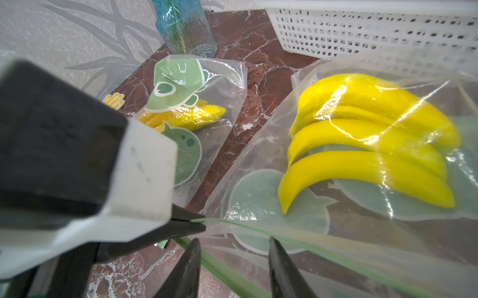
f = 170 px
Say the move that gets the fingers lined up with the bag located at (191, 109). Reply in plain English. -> 7.8 cm left and 1.4 cm up, then it's aligned.
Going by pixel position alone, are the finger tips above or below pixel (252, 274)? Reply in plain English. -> In the image, the finger tips are above pixel (252, 274).
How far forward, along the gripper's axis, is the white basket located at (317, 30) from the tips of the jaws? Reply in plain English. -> I'd say 25.2 cm.
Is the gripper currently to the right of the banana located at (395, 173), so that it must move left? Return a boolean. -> false
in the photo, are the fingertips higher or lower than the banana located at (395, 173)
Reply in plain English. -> The fingertips are lower in the photo.
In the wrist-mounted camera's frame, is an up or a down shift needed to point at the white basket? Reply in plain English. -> Up.
